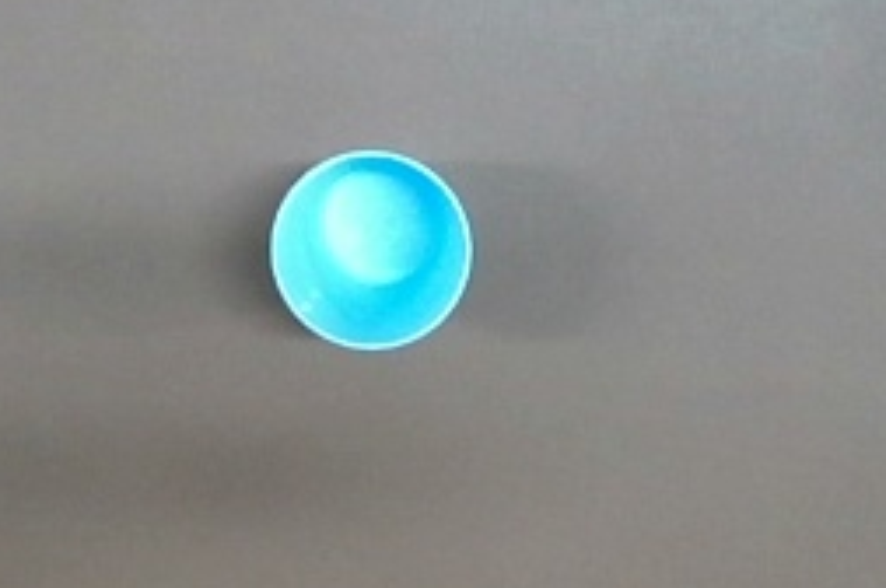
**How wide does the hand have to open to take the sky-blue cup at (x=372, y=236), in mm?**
83 millimeters wide.

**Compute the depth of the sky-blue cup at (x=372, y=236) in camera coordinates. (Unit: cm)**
Looks like 59.2 centimeters.

